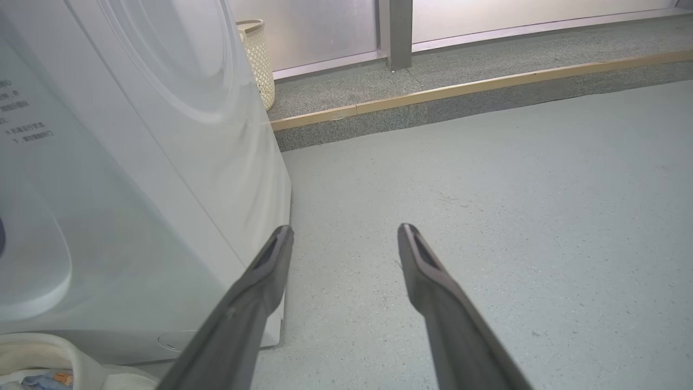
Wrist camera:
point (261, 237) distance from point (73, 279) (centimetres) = 24.4
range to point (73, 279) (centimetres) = 26.4
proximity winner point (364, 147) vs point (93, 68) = point (93, 68)
